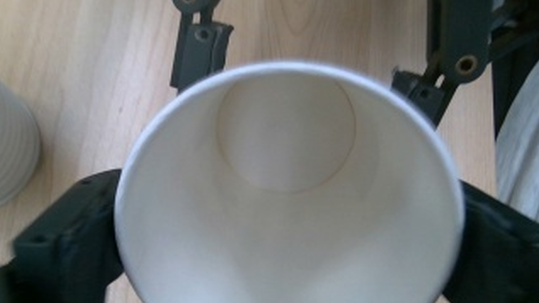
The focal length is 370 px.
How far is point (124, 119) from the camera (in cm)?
20.4
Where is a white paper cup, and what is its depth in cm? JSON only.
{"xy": [290, 212], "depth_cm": 13.3}
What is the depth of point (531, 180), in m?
0.214
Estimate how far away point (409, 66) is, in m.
0.225
